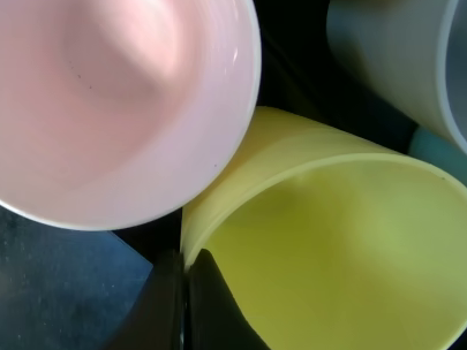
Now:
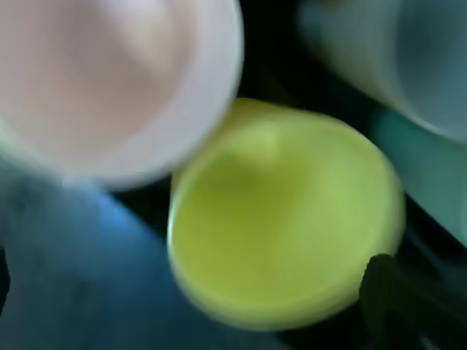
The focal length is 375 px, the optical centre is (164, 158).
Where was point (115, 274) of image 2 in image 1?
[116, 293]
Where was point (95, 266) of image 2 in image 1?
[94, 285]
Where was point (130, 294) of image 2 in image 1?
hidden
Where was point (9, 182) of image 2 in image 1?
hidden
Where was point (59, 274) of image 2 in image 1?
[56, 292]
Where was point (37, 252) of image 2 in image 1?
[33, 270]
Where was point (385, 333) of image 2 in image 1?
on the gripper
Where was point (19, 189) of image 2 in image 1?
hidden
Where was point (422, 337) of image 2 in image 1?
on the gripper
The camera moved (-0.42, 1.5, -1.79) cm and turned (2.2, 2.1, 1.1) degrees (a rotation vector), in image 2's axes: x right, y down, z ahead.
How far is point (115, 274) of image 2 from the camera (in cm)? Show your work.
In image 1: (116, 293)
Lens distortion: small
Corrected for the turn = (116, 293) rotated by (-2.2, -2.1, -1.1) degrees = (104, 311)
Parallax in y = 311 - 274 = 37 px
Pixels from centre = 311 - 158 = 153 px
Depth = (focal length · move down - pixels from centre · move ahead) / parallax = (375 · 1.5 - 153 · (-1.79)) / 37 = (562.5 - (-273.87)) / 37 = 836.37 / 37 = 22.6 cm
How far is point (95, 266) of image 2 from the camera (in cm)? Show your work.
In image 1: (94, 285)
Lens distortion: small
Corrected for the turn = (94, 285) rotated by (-2.2, -2.1, -1.1) degrees = (81, 304)
Parallax in y = 304 - 266 = 38 px
Pixels from centre = 304 - 158 = 146 px
Depth = (focal length · move down - pixels from centre · move ahead) / parallax = (375 · 1.5 - 146 · (-1.79)) / 38 = (562.5 - (-261.34)) / 38 = 823.84 / 38 = 21.7 cm
